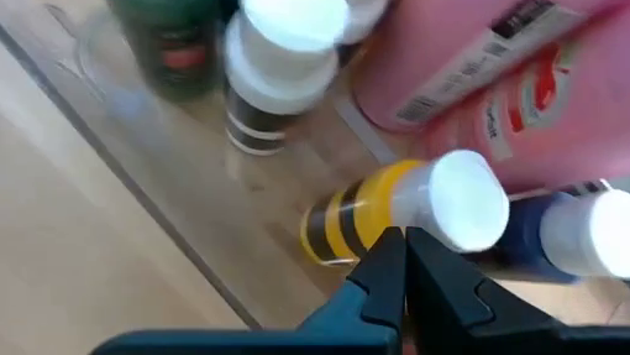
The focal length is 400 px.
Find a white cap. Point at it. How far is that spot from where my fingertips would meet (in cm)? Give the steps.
Where the fingertips would meet: at (410, 240), depth ≈ 10.9 cm
White cap: at (594, 231), depth ≈ 11.9 cm
Forward = object depth - fingertip depth = 11.9 - 10.9 = 1.0 cm
Right of the fingertips ≈ 5.6 cm
Down from the fingertips ≈ -0.1 cm
Total distance = √(forward² + right² + down²) = √(1.0² + 5.6² + (-0.1)²) = 5.7 cm
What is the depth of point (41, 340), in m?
0.149
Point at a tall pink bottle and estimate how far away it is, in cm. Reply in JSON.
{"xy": [493, 3], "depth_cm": 11.1}
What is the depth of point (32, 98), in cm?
16.3
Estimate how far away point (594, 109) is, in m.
0.109
